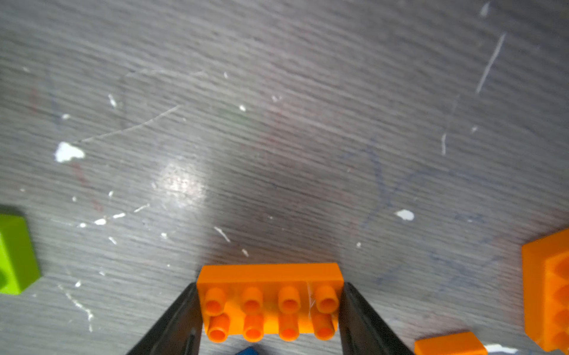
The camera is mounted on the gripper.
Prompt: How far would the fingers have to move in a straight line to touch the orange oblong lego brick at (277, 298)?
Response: About 0.9 centimeters.

